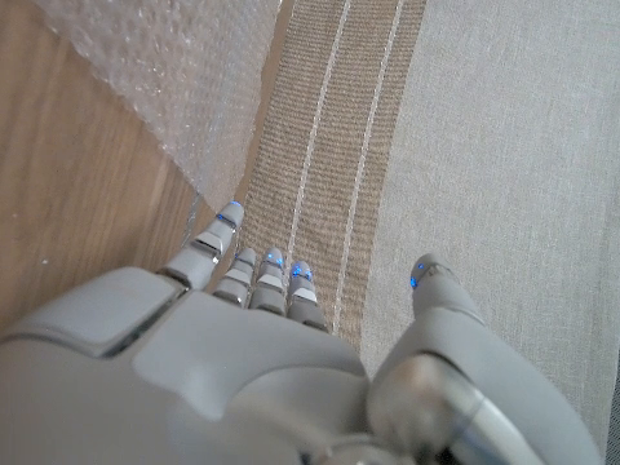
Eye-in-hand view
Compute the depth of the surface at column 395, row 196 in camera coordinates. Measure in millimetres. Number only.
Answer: 594
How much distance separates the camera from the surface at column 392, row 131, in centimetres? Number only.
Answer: 60.8
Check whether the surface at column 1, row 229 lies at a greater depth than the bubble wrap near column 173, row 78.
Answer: no
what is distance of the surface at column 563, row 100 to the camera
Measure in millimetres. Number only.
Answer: 666
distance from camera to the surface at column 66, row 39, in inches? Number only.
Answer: 3.9
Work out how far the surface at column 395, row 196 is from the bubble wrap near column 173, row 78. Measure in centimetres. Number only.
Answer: 49.0
